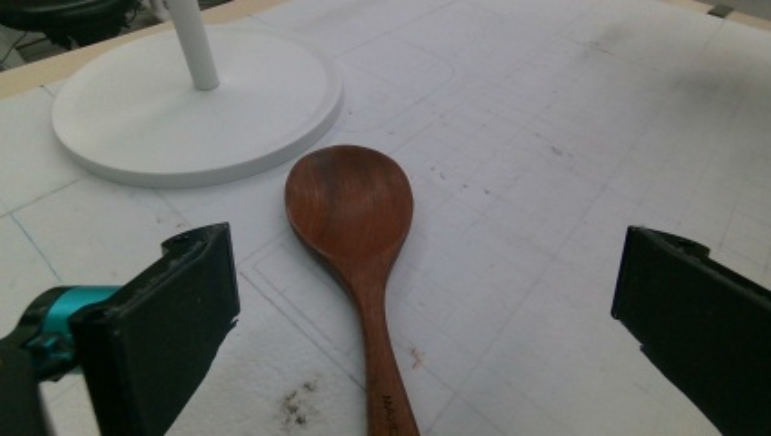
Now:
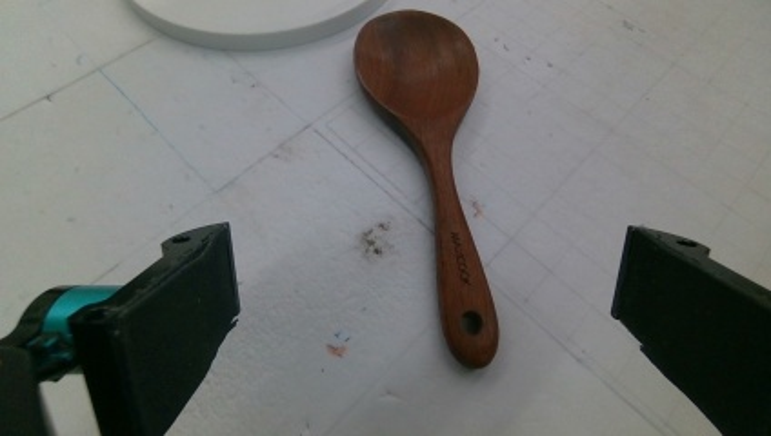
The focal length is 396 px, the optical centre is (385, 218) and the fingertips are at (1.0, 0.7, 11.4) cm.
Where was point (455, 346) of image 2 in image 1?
out of view
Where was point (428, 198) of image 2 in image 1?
[360, 349]
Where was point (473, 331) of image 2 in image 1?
out of view
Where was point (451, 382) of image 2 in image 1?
out of view
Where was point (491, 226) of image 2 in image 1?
[433, 378]
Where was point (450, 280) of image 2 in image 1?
out of view
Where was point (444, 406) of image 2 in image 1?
out of view
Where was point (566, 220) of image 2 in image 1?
[515, 365]
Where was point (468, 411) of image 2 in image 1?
out of view
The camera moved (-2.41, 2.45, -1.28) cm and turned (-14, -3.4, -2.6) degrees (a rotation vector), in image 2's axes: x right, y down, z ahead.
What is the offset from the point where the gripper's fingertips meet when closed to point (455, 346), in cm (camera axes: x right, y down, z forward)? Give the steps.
In image 1: out of view, so can't triangulate
Depth ≈ 16.5 cm
Right of the camera = (x − centre x) × depth ÷ focal length = (455 − 385) × 16.5 ÷ 396 = 2.9 cm
Down from the camera = (y − centre y) × depth ÷ focal length = (346 − 218) × 16.5 ÷ 396 = 5.3 cm
Offset = (right, down, depth) − fingertips = (2.9, 5.3, 16.5) − (1.0, 0.7, 11.4) = (1.9, 4.6, 5.1) cm
If I closed now, would that point be between the fingertips? no
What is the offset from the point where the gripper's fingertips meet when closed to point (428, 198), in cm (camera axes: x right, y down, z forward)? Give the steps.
In image 1: (360, 349)
Lens distortion: small
With the camera's turn undone = (360, 349) rotated by (14, 3.4, 2.6) degrees = (381, 247)
Disparity in y = 247 − 198 = 49 px
Pixels from centre = 247 − 218 = 29 px
Depth = (focal length × move down − pixels from centre × move ahead) ÷ disparity = (396 × 2.45 − 29 × (-1.28)) ÷ 49 = (970.2 − (-37.12)) ÷ 49 = 1007.32 ÷ 49 = 20.6 cm
Right of the camera = (x − centre x) × depth ÷ focal length = (428 − 385) × 20.6 ÷ 396 = 2.2 cm
Down from the camera = (y − centre y) × depth ÷ focal length = (198 − 218) × 20.6 ÷ 396 = -1.0 cm
Offset = (right, down, depth) − fingertips = (2.2, -1.0, 20.6) − (1.0, 0.7, 11.4) = (1.2, -1.7, 9.2) cm
If I closed now, would that point be between the fingertips? no
